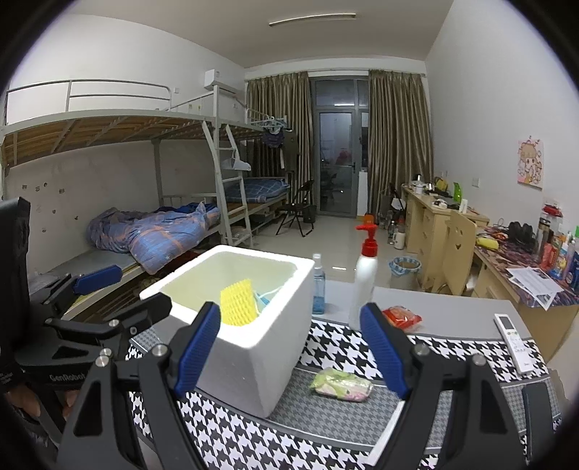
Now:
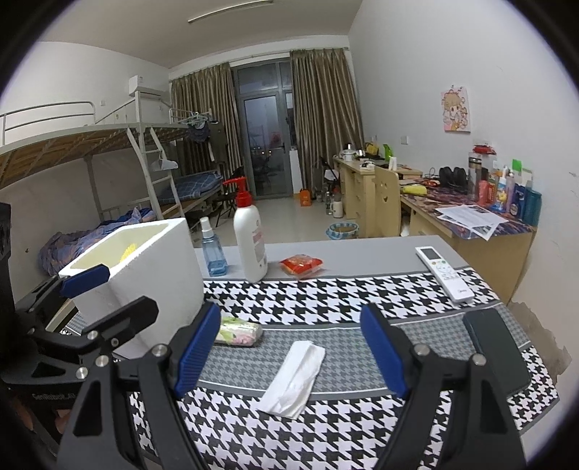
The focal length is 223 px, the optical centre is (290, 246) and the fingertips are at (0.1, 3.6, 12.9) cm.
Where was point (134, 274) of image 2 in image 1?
[272, 335]
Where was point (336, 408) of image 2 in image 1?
[427, 461]
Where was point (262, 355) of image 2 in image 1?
[369, 412]
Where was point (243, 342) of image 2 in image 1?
[355, 398]
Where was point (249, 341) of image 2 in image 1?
[361, 398]
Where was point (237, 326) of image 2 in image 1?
[353, 384]
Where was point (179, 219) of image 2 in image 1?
[308, 260]
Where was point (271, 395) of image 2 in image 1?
[377, 450]
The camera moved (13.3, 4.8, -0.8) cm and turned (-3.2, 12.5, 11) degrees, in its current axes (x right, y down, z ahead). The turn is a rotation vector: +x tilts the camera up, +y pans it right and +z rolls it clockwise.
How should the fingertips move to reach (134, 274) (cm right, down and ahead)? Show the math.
Same point in image 1: (272, 335)
Lens distortion: too large to triangulate
Depth ≈ 21.0 cm
Right of the camera ≈ -17.9 cm
Down from the camera ≈ 3.2 cm
Offset = (right, down, depth) - fingertips = (-17.9, 3.2, 21.0) - (0.1, 3.6, 12.9) = (-18.0, -0.4, 8.1) cm
Would the fingertips close on that exact spot? no
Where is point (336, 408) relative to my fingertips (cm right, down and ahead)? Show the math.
Same point in image 1: (427, 461)
Lens distortion: too large to triangulate
Depth ≈ 19.2 cm
Right of the camera ≈ 5.0 cm
Down from the camera ≈ 17.6 cm
Offset = (right, down, depth) - fingertips = (5.0, 17.6, 19.2) - (0.1, 3.6, 12.9) = (4.9, 14.0, 6.3) cm
Would the fingertips close on that exact spot? no
